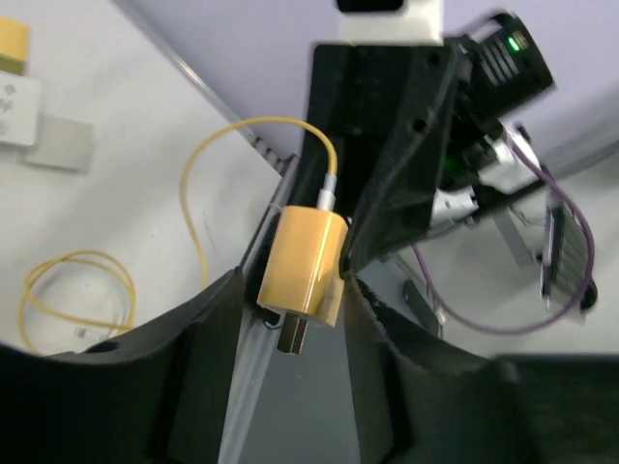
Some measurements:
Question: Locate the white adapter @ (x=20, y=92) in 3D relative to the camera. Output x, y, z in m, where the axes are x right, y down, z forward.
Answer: (-0.256, -0.127, 0.334)

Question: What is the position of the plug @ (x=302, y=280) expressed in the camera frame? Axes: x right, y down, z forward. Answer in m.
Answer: (-0.002, 0.018, 0.146)

